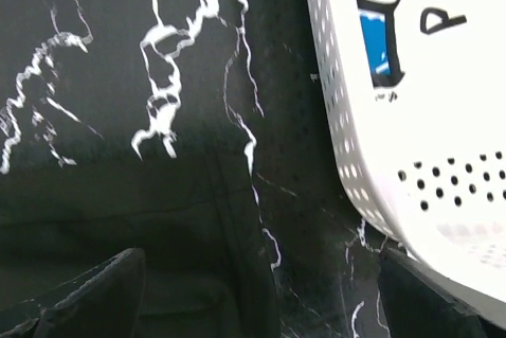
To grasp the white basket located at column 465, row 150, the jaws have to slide right.
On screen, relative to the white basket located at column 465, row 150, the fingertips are lower.
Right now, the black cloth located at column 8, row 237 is 12.2 cm from the gripper tips.
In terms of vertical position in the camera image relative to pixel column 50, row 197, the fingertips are further down.
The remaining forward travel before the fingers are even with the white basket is 9.3 cm.
